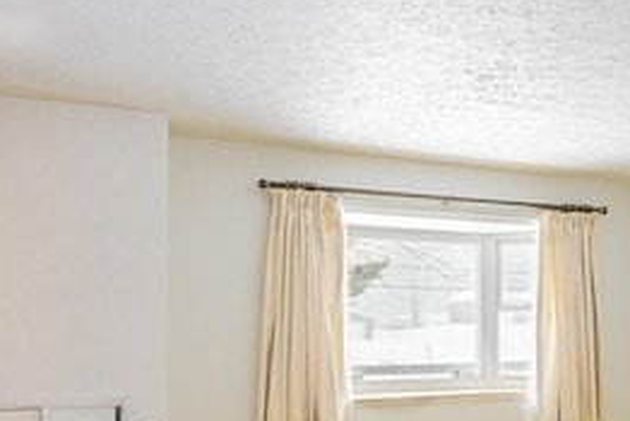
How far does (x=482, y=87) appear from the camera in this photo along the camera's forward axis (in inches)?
139

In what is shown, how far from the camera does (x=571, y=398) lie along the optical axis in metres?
5.07

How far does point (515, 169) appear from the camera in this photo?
528cm

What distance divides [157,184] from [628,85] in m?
2.38

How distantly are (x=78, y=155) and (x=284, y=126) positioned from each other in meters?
1.10

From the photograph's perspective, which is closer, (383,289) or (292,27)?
(292,27)

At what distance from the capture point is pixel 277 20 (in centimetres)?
286

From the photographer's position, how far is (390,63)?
325 centimetres

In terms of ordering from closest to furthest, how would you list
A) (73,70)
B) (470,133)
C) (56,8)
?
(56,8), (73,70), (470,133)

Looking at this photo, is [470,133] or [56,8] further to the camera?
[470,133]

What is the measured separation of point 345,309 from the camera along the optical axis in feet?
15.2

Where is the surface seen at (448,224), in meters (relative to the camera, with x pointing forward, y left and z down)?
(5.21, -0.94, 0.12)

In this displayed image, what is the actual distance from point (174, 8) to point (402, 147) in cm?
219

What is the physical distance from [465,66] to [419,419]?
8.41ft

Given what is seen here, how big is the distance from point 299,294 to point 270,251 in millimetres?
315

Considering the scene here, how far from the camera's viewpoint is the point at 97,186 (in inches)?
154

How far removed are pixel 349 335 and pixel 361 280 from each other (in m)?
0.40

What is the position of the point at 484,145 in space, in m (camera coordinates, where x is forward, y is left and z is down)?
(4.60, -1.04, -0.38)

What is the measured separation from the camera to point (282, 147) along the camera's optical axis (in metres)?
4.75

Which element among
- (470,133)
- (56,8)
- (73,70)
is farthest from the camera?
(470,133)

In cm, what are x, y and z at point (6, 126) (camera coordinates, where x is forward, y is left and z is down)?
(383, 149, -38)

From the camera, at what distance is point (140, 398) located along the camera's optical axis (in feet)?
12.4

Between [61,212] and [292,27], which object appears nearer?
[292,27]
